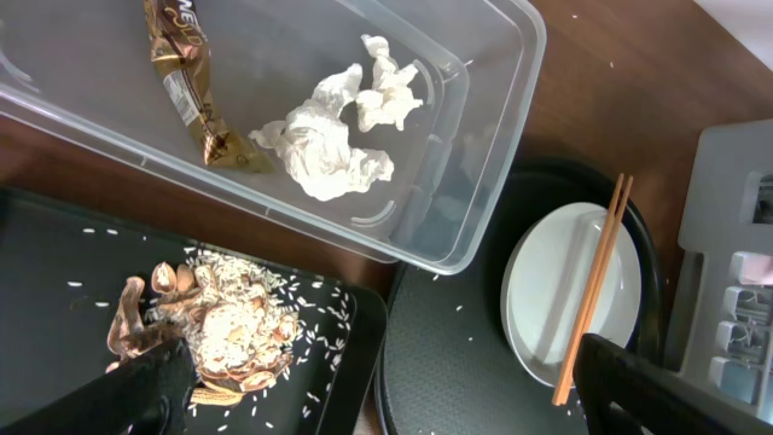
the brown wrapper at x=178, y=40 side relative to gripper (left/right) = left
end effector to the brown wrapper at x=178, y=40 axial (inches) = 7.3
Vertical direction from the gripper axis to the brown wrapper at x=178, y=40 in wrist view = up
